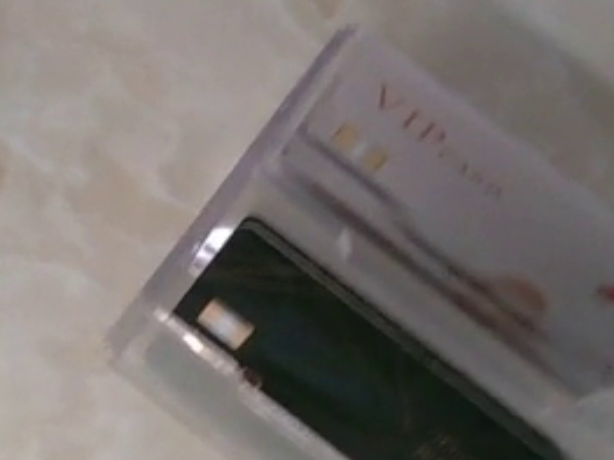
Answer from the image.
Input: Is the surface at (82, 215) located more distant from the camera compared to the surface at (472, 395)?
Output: Yes.
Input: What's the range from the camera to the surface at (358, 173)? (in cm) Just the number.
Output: 19.1
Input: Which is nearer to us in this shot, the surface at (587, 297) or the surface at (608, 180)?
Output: surface at (587, 297)
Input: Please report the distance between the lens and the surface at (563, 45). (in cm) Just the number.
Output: 24.5
